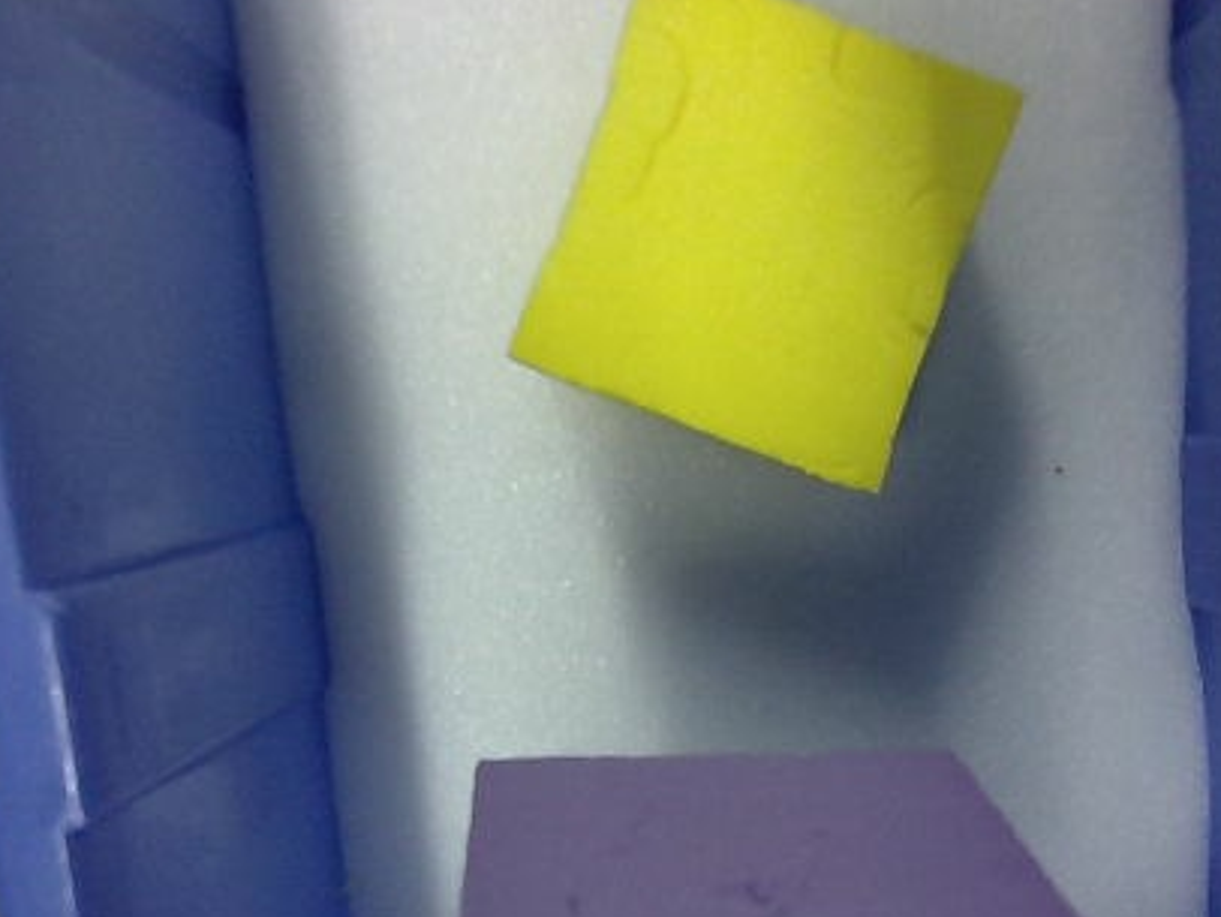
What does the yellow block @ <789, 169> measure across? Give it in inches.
2.2

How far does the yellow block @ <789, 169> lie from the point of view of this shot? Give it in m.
0.204

